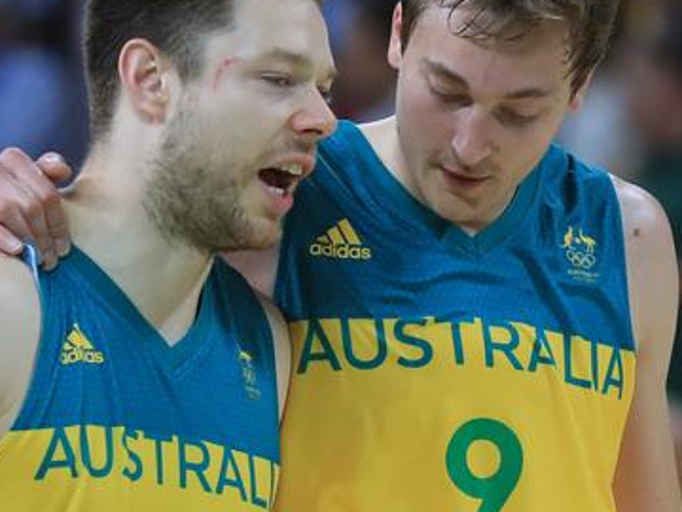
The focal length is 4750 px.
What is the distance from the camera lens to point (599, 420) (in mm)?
9374

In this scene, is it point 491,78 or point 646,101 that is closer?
point 491,78

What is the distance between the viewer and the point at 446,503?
29.7 feet

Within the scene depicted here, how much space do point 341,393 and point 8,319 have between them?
3.38ft

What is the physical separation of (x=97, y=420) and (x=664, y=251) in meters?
1.74

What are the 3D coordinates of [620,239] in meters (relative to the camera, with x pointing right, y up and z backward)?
(0.57, 0.03, -9.74)

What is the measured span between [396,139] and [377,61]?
9.97 metres

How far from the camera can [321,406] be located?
922 centimetres

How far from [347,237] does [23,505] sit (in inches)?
49.6

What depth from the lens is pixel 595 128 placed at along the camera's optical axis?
19.3 metres

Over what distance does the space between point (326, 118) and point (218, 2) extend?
30 centimetres

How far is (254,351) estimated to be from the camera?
920 centimetres

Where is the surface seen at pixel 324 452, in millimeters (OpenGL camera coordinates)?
(-31, -379, -9166)

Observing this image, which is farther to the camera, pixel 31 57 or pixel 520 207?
pixel 31 57

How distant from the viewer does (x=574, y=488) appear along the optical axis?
924 centimetres

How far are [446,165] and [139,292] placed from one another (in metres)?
0.67

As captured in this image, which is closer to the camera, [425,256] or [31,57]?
[425,256]

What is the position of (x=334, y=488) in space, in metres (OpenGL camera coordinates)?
(-0.01, -0.45, -9.13)

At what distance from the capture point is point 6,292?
841 cm

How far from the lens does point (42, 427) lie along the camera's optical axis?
27.4 feet

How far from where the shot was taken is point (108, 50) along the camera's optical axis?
899cm
